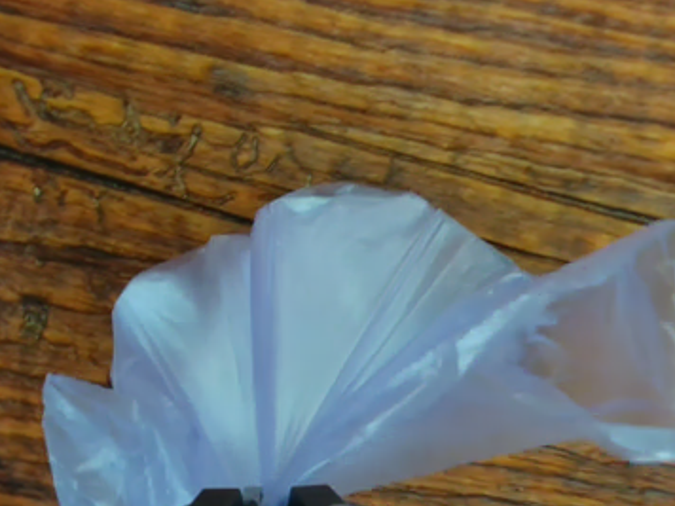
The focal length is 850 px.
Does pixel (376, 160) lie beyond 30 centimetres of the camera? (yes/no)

Yes

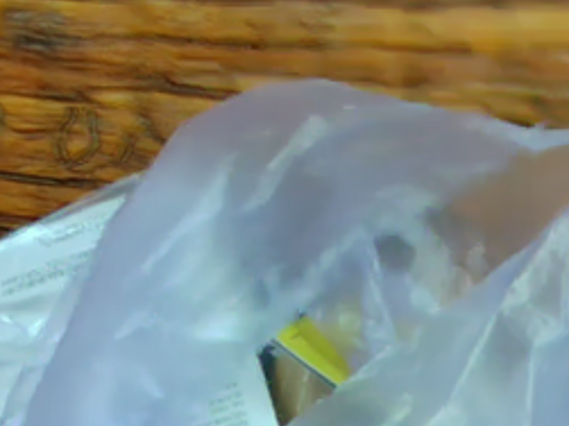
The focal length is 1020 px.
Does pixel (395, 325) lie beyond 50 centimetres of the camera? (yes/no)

No

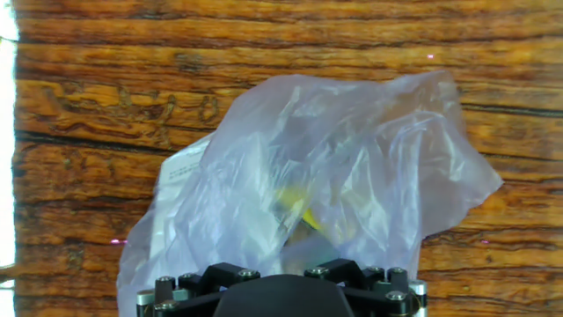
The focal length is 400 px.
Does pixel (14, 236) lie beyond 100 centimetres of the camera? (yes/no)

No

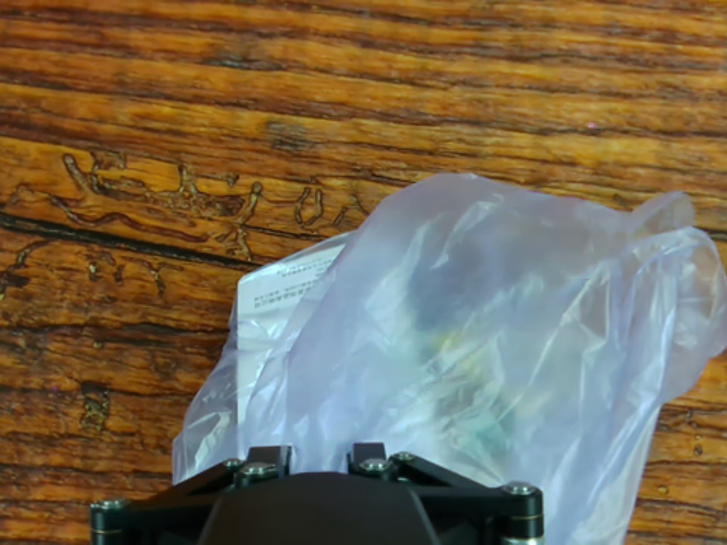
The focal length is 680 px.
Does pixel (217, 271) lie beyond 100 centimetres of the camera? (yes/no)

No

